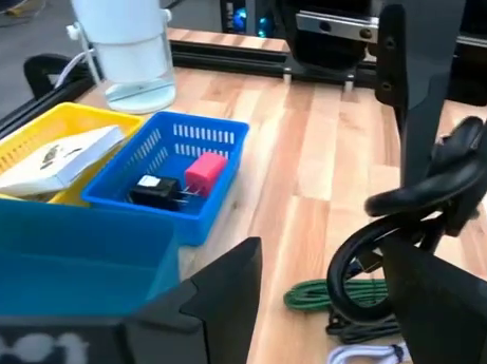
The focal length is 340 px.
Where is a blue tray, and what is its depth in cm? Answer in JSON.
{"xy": [53, 260], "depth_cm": 30.8}
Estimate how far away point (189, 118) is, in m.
0.393
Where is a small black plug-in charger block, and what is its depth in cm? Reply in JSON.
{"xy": [154, 193], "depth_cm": 33.1}
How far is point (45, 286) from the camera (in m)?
0.289
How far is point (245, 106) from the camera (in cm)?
53.4
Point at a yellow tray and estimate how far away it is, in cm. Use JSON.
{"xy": [72, 119], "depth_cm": 40.5}
